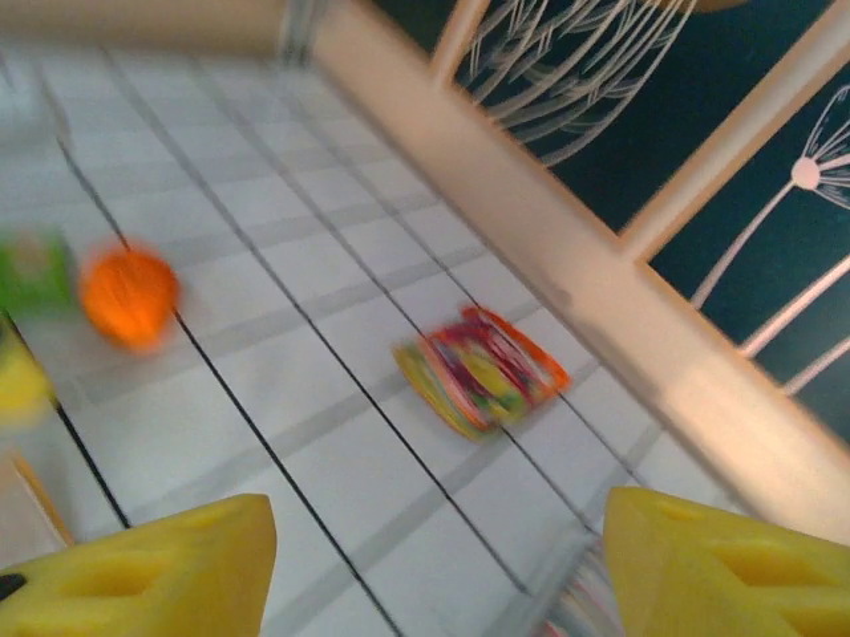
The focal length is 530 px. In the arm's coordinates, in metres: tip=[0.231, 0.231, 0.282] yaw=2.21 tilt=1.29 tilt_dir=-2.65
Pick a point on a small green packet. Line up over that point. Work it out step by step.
Small green packet: pixel (36, 259)
Spot straight below the gripper: below the picture
Offset right in the picture ≈ -0.197 m
Offset up in the picture ≈ 0.263 m
Picture right, in the arm's axes = (cos(yaw), sin(yaw)) = (cos(2.21), sin(2.21)) = (-0.597, 0.803)
Picture up, in the arm's axes = (-sin(yaw), cos(yaw)) = (-0.803, -0.597)
Move = offset right * picture right + offset up * picture up = -0.197 * (-0.597, 0.803) + 0.263 * (-0.803, -0.597) = (-0.094, -0.315) m
Goal = tip + move = (0.231, 0.231) + (-0.094, -0.315) = (0.137, -0.084) m
Distance to move = sqrt((-0.094)^2 + (-0.315)^2) = 0.329 m
Already lined up (within 0.02 m)? 0.329 >= 0.02, so no
